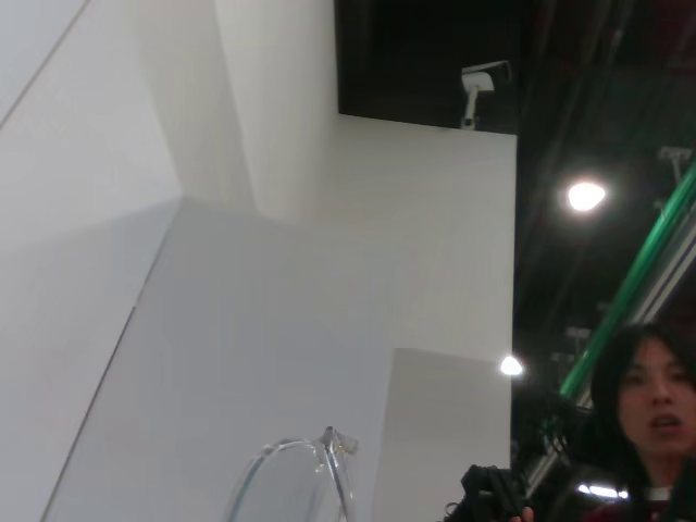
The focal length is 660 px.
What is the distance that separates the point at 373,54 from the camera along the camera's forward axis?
8.088 ft

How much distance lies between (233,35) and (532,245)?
335.8 centimetres

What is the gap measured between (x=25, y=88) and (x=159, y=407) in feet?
1.405

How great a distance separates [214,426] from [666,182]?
11.143ft

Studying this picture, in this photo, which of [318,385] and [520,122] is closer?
[318,385]

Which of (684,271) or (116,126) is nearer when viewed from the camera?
(116,126)

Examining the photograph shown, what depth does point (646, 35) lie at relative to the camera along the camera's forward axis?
9.721 feet

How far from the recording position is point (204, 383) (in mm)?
900

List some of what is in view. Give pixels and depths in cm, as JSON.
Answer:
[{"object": "person", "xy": [650, 420], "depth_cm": 108.7}]

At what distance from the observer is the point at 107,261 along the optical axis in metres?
0.860

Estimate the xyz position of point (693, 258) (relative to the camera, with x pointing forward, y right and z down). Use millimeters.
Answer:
(3303, 1737, -32)

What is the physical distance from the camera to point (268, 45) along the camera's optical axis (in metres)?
1.508

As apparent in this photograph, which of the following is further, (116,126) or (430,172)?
(430,172)

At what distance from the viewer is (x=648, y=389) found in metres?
1.105

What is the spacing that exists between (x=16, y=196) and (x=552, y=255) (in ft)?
13.177

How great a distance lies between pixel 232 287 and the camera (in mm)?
986

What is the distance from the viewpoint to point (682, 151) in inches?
134.31

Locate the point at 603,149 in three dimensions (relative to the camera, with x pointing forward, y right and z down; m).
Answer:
(3.527, 1.382, -0.609)
